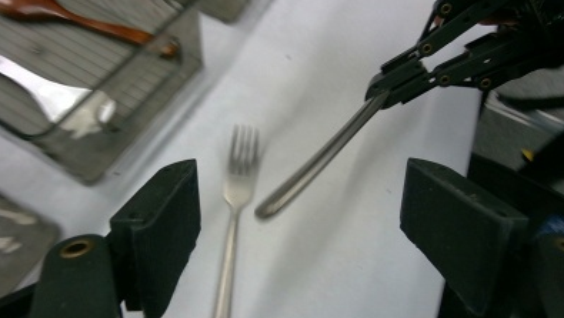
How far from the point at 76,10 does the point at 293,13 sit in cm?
21.8

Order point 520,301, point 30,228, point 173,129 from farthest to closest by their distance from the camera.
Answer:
point 173,129, point 30,228, point 520,301

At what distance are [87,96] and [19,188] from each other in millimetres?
108

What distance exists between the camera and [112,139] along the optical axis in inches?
8.51

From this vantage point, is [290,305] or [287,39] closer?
[290,305]

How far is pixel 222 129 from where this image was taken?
26.6 centimetres

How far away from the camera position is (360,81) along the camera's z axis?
31.1cm

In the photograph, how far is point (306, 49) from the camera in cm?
32.0

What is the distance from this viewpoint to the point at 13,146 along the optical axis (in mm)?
232

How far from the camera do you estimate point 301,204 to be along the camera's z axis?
24.7 centimetres

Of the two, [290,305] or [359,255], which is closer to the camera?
[290,305]

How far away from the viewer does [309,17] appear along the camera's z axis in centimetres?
34.1

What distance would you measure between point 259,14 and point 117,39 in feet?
0.47

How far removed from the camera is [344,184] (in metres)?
0.26

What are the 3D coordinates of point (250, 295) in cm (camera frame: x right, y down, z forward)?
(-2.2, 9.5, 21.3)

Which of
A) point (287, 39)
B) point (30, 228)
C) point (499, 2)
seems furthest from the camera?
point (287, 39)

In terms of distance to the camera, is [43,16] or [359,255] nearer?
[359,255]

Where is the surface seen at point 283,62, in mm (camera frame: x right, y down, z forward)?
(1, -97, 308)

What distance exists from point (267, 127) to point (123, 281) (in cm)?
21.4

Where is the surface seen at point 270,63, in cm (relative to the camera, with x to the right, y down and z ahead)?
(-1.1, -9.4, 30.5)

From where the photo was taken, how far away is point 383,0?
373mm

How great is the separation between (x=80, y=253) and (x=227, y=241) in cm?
16.8

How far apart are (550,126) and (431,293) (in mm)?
1303
